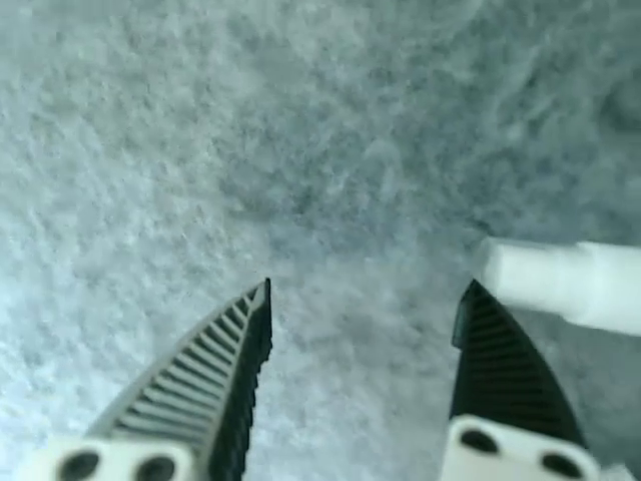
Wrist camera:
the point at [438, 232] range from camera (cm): 14.6
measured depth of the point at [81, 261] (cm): 15.9
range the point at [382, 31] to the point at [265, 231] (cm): 7.1
